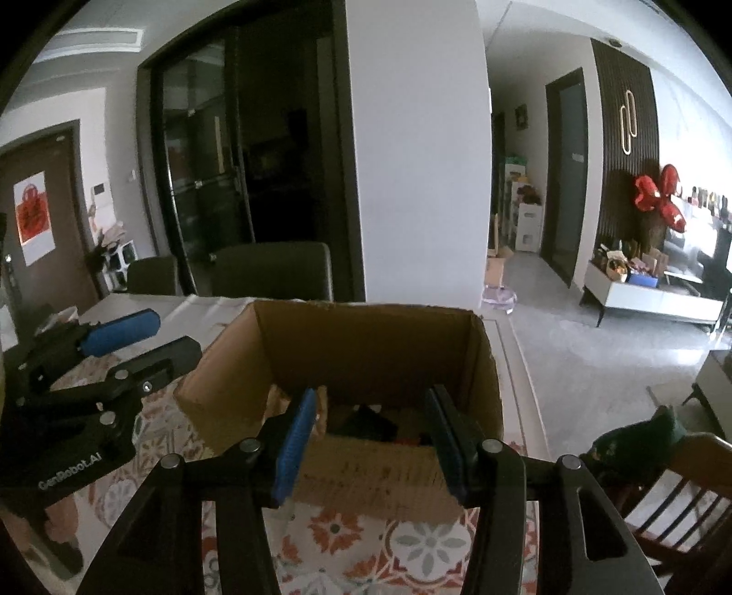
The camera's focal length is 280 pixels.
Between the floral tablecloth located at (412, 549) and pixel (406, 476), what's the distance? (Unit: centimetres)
12 centimetres.
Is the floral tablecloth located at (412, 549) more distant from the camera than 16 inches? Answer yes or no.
No.
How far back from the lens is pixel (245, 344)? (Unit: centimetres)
27 centimetres.
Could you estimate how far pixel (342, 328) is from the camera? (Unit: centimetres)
28 centimetres.
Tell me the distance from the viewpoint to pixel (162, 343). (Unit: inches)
20 inches.
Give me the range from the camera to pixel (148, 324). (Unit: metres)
0.14 metres.
